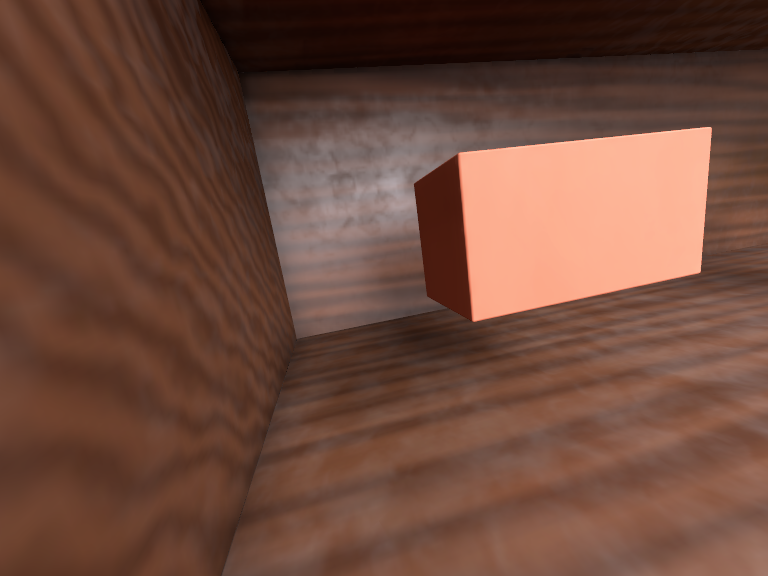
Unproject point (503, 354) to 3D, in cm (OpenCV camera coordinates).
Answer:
(15.9, 8.9, 36.7)

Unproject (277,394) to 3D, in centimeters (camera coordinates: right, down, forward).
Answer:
(-13.4, 13.4, 34.6)

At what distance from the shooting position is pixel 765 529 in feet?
0.473

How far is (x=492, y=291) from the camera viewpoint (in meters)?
0.204

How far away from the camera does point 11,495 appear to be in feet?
0.246

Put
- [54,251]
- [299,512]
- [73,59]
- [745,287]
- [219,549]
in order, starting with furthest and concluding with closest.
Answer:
[745,287] → [299,512] → [219,549] → [73,59] → [54,251]

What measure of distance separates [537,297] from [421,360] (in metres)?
0.206

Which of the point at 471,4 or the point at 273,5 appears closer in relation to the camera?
the point at 273,5

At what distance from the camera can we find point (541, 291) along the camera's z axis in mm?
213

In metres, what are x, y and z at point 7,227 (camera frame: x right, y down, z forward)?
(-0.117, -0.019, 0.086)

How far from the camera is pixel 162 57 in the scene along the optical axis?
20.6cm

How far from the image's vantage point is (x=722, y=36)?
0.571 meters

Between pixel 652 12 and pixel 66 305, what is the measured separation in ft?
2.691

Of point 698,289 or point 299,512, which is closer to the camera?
point 299,512

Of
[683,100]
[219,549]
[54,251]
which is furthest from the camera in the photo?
[683,100]

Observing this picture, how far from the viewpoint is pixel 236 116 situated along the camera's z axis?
0.395 metres

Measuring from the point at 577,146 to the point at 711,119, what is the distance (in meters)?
0.852

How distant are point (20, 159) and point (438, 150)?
55.8cm

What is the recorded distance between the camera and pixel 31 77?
0.335ft

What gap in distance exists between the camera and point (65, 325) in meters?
0.098

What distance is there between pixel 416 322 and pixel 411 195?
253 millimetres

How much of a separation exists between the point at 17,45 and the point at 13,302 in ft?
0.312

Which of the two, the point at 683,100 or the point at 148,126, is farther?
the point at 683,100
